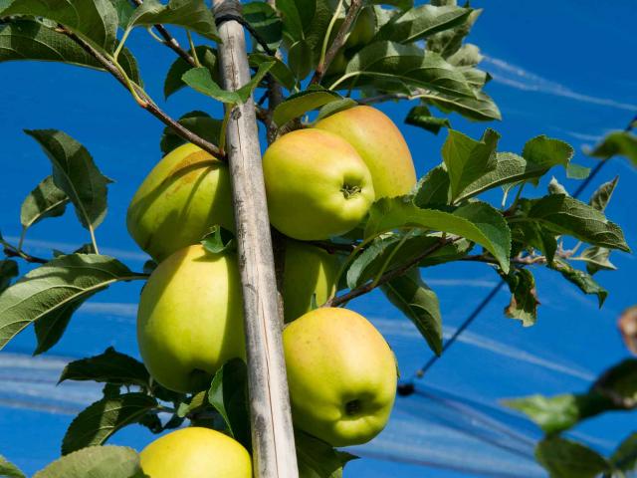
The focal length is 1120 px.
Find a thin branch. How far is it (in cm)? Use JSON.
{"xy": [145, 98], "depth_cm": 65.4}
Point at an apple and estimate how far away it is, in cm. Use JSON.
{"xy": [190, 318], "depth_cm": 64.4}
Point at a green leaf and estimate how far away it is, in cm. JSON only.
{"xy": [447, 222], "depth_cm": 60.2}
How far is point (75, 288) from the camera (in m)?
0.704
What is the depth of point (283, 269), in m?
0.700
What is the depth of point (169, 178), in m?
0.702
